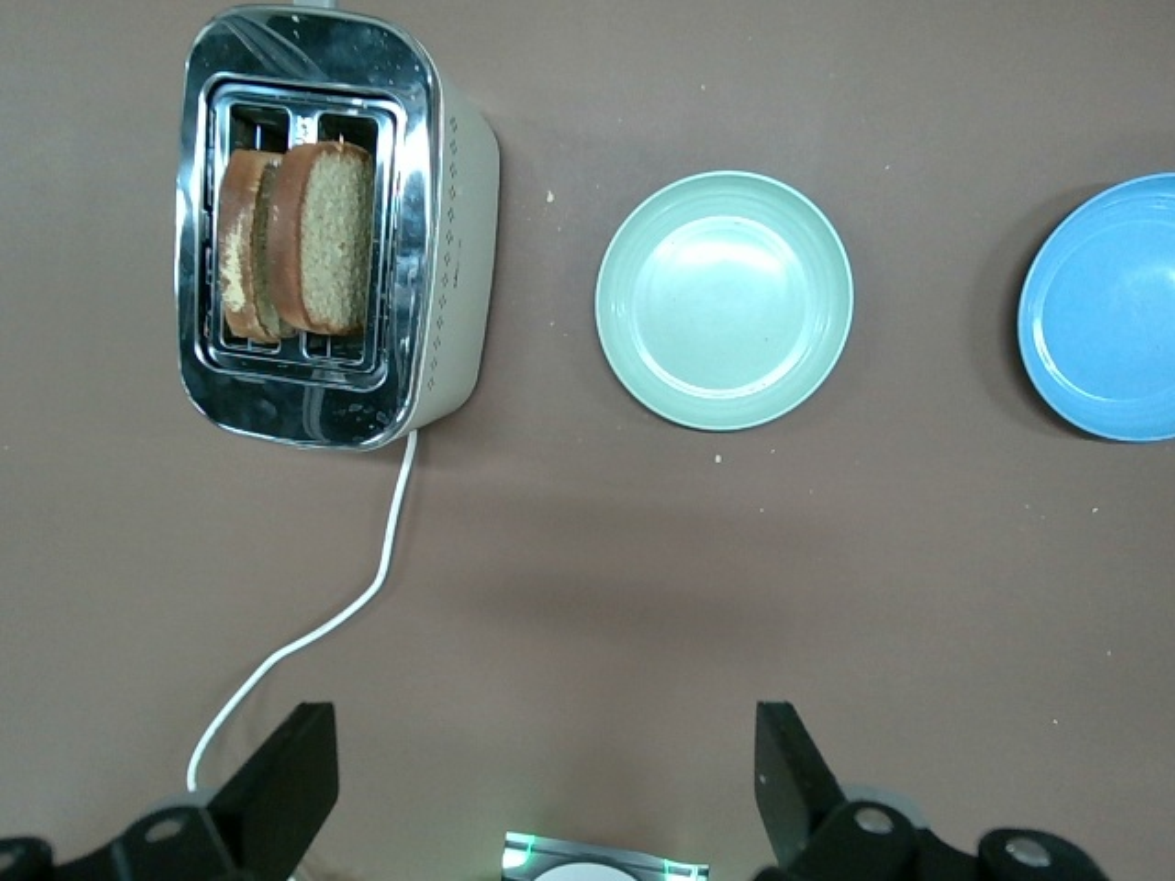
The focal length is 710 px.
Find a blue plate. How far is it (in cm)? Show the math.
Pixel: (1111, 311)
Edges: (1096, 197), (1096, 435)
Size in the image = 435 - 197 = 238 px
True size ≈ 18.0 cm
Depth = focal length × true size / size in the image = 710 × 18.0 / 238 = 53.7 cm
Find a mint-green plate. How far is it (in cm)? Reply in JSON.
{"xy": [724, 301], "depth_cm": 56.9}
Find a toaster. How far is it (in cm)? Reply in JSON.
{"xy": [461, 239], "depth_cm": 47.2}
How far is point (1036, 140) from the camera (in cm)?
53.4
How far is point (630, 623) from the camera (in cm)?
63.2
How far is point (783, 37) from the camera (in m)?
0.534
